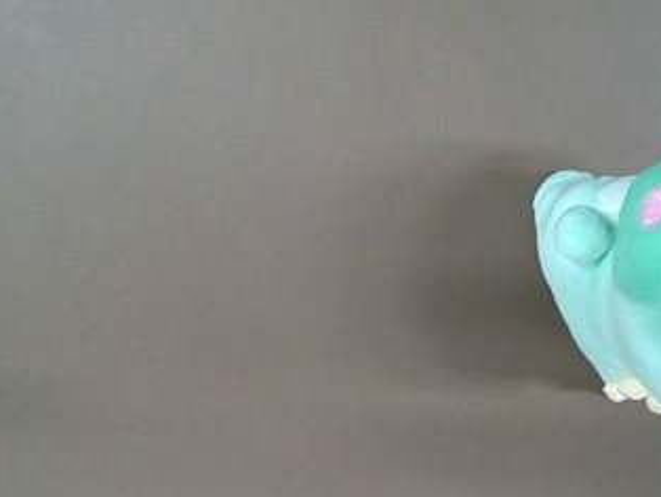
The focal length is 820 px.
Tell me how far into the scene the point at <34, 133> sits, measured from the camera.
(1) 0.464 m
(2) 0.794 m
(1) 0.464 m
How far away does the point at <617, 403> sit from the point where this was shot?
(1) 0.479 m
(2) 1.085 m
(3) 0.318 m
(4) 0.721 m
(1) 0.479 m
For this image, determine the depth of the point at <478, 211>.
(1) 0.465 m
(2) 0.263 m
(3) 0.149 m
(4) 0.822 m
(1) 0.465 m
